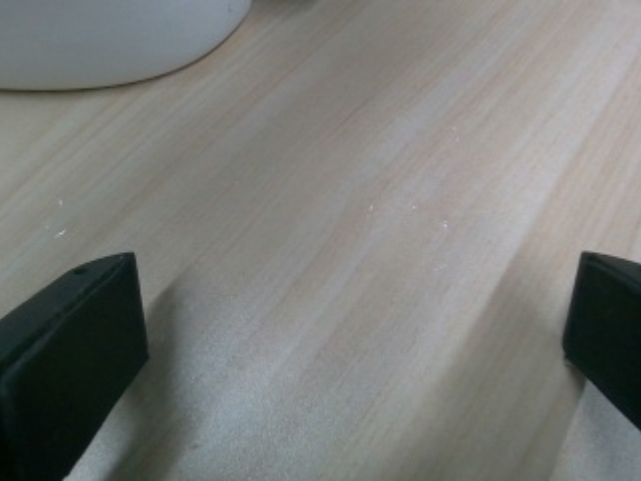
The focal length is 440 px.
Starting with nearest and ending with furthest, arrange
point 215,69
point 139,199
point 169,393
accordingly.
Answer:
point 169,393 → point 139,199 → point 215,69

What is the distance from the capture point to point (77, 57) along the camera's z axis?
0.117m

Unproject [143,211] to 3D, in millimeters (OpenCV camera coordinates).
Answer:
(-46, -8, 111)

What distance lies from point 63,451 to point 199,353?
0.120ft

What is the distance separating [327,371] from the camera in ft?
0.308

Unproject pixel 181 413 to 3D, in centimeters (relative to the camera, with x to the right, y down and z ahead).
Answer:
(-2.9, 3.6, 8.9)

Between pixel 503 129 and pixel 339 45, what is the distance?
58 millimetres

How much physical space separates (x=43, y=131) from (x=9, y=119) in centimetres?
1.2

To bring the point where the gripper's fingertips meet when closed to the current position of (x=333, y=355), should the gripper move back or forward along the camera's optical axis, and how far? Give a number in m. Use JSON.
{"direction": "back", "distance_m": 0.017}

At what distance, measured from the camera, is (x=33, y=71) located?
119 mm

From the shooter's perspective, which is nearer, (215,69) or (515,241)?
(515,241)

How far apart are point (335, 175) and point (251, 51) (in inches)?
2.16

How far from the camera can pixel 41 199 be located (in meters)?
0.111

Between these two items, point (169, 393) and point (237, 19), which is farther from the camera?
point (237, 19)

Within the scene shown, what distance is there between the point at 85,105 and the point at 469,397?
0.426 feet

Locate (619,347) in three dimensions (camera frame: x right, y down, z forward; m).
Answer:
(0.049, 0.017, 0.071)

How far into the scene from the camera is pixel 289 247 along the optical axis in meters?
0.107

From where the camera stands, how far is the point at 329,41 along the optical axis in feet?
0.464

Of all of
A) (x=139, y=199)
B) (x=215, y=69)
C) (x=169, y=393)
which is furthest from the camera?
(x=215, y=69)

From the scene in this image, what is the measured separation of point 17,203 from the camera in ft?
0.362

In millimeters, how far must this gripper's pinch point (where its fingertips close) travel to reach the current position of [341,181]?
23

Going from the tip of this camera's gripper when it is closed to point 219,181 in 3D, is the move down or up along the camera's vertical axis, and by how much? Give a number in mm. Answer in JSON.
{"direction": "up", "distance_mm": 22}

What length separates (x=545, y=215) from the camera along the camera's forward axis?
0.372ft

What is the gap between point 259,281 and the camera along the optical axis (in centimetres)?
10.3

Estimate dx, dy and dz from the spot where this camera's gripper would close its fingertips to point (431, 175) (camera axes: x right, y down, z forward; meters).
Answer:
(0.022, -0.024, 0.005)

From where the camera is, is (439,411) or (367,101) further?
(367,101)

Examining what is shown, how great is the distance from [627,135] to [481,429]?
9.6cm
